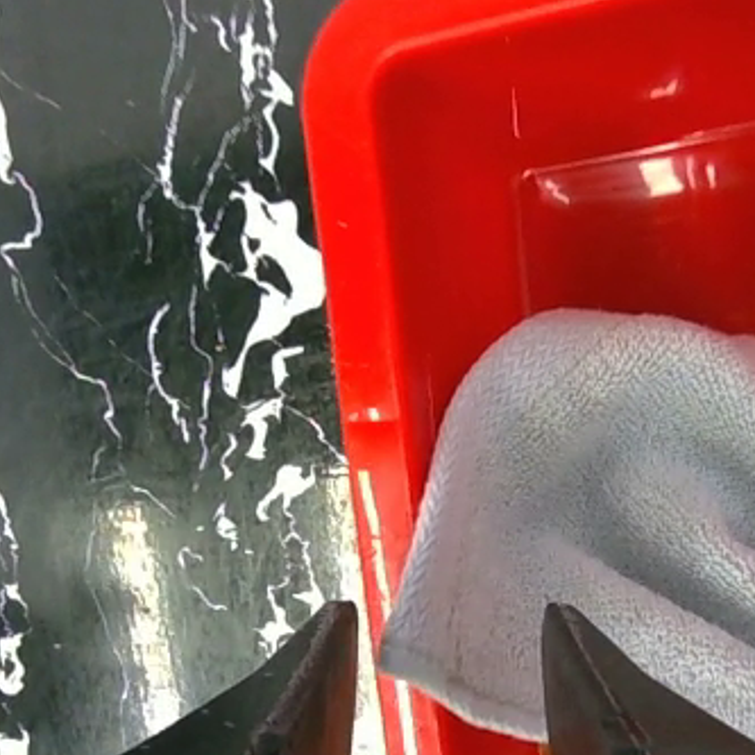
**Question:** I need to know whether the towel at pixel (x=642, y=474) is less than 1 inch from the hand's fingertips. Reply YES or NO.
**Answer:** NO

